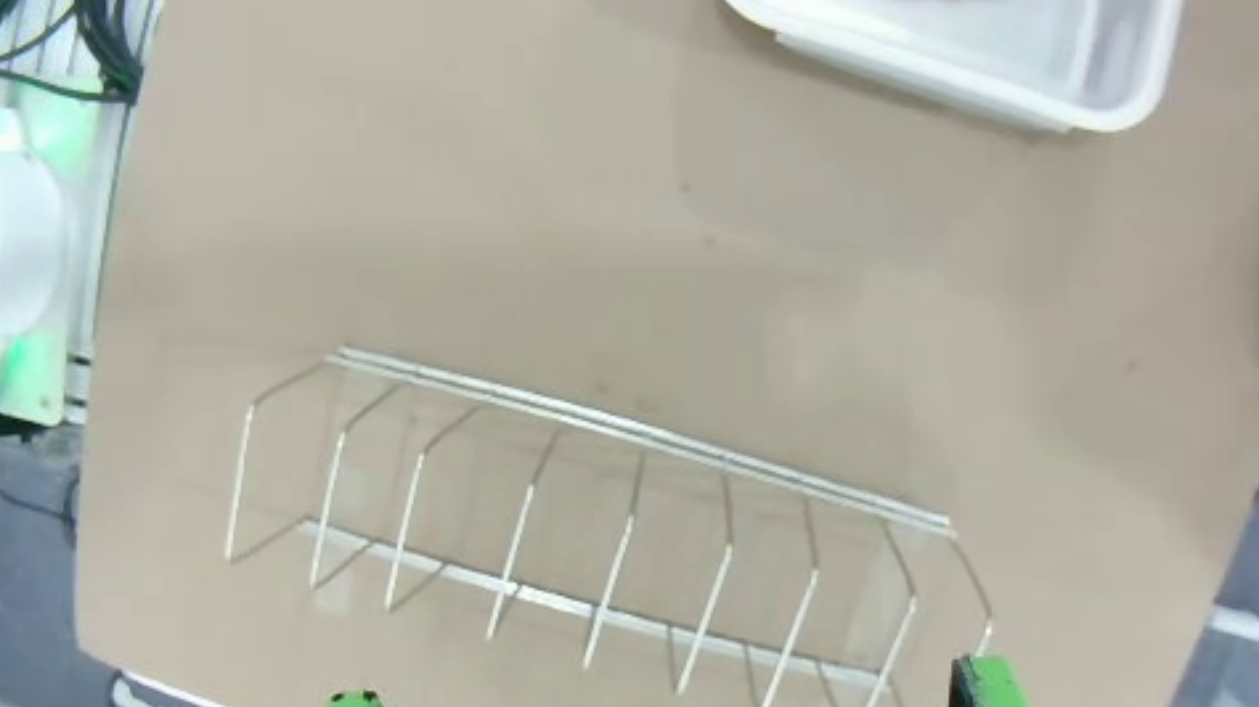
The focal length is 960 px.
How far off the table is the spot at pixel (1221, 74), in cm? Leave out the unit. 0.0
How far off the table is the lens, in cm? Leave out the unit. 42.8
